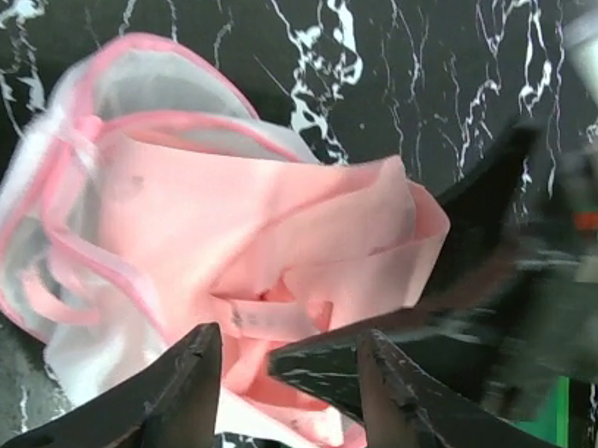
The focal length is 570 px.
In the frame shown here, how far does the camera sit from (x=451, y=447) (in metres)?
0.072

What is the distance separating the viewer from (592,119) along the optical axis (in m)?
0.543

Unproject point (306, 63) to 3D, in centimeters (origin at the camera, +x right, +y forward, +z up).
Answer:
(0.5, 36.6, 10.0)

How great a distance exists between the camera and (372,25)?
0.396 m

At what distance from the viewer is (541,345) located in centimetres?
17.6

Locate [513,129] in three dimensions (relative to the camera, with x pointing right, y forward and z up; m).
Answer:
(0.088, 0.237, 0.038)

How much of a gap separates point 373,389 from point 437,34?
36.3 cm

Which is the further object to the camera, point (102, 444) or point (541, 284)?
point (541, 284)

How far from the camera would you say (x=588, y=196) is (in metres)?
0.183

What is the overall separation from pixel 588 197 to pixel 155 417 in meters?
0.156

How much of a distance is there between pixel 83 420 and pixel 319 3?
33.8cm

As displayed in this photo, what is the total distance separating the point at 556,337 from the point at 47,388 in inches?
9.21

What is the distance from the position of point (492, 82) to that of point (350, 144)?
0.157 meters

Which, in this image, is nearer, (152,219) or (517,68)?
(152,219)

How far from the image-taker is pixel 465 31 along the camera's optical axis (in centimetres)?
44.6

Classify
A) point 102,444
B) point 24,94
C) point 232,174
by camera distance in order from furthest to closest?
1. point 24,94
2. point 232,174
3. point 102,444

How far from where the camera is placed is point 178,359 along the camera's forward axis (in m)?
0.115

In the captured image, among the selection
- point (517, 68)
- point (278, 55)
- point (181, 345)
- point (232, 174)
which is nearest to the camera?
point (181, 345)

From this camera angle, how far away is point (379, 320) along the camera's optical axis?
0.198 metres

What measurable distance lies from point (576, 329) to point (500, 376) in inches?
1.12

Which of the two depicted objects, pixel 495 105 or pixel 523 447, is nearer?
pixel 523 447

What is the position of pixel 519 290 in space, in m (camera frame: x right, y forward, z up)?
(0.066, 0.170, -0.020)

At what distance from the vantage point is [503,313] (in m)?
0.173
